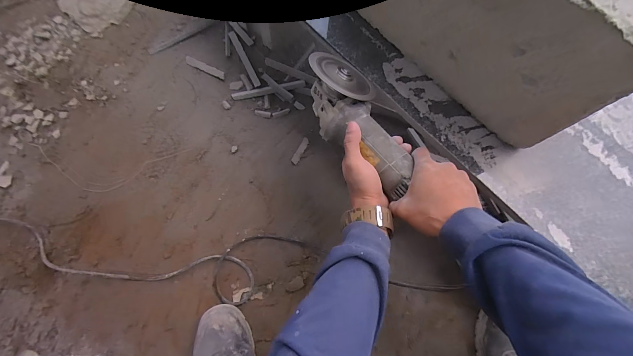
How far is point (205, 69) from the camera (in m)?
0.74
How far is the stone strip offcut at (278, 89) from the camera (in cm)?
71.7
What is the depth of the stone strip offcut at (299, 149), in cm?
67.6
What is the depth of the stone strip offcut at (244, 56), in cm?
74.2
